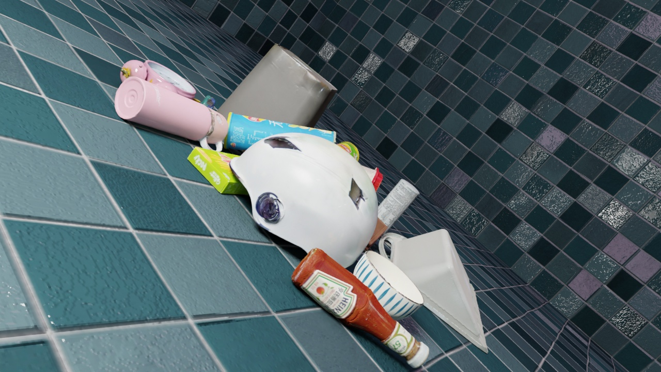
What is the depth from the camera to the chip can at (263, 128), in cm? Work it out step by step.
Edge pixels: (227, 121), (336, 141)
True size across the view ≈ 21.6 cm
Apparent size = √((336 − 227)² + (141 − 121)²) = 111 px
Focal length ≈ 470 px
Depth = focal length × true size ÷ apparent size = 470 × 21.6 ÷ 111 = 91.5 cm
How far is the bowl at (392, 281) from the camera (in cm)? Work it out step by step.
Edge pixels: (362, 255), (413, 313)
True size across the view ≈ 12.0 cm
Apparent size = √((413 − 362)² + (313 − 255)²) = 77 px
Depth = focal length × true size ÷ apparent size = 470 × 12.0 ÷ 77 = 73.2 cm
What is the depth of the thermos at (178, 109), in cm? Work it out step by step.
Edge pixels: (115, 93), (227, 133)
True size across the view ≈ 19.6 cm
Apparent size = √((227 − 115)² + (133 − 93)²) = 119 px
Depth = focal length × true size ÷ apparent size = 470 × 19.6 ÷ 119 = 77.4 cm
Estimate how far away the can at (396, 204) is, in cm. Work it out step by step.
Edge pixels: (412, 184), (382, 222)
True size across the view ≈ 11.9 cm
Apparent size = √((412 − 382)² + (222 − 184)²) = 48 px
Depth = focal length × true size ÷ apparent size = 470 × 11.9 ÷ 48 = 116.5 cm
